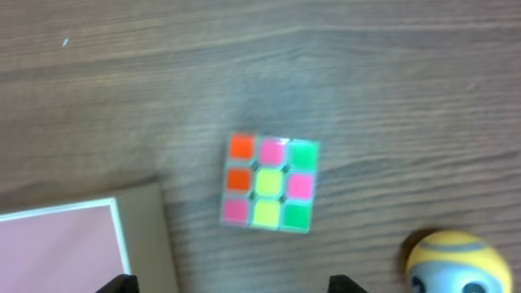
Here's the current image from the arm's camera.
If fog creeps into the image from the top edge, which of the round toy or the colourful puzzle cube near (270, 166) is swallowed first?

the colourful puzzle cube

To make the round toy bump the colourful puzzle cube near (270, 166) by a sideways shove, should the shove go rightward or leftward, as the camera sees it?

leftward

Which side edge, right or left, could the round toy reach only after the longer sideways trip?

left

